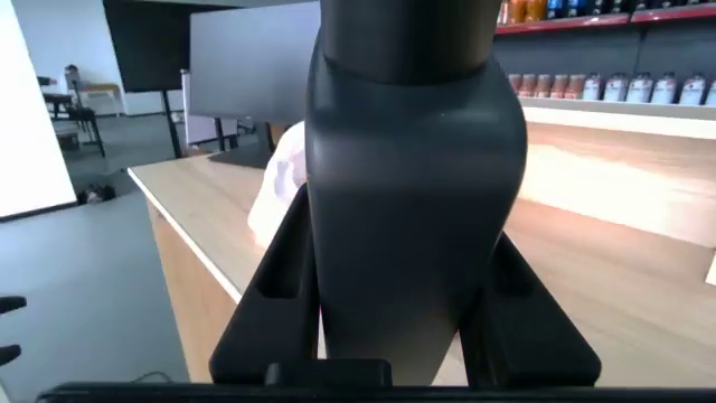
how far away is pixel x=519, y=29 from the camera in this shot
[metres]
Approx. 1.854 m.
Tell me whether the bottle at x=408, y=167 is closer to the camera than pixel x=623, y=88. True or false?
True.
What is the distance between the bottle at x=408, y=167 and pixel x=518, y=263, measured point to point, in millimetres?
Approx. 53 mm.
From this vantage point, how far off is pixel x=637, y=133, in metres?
Approx. 0.502 m.
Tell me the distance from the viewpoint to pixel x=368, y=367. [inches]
Approx. 2.4 in.
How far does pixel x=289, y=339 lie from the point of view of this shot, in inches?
Approx. 2.8 in.
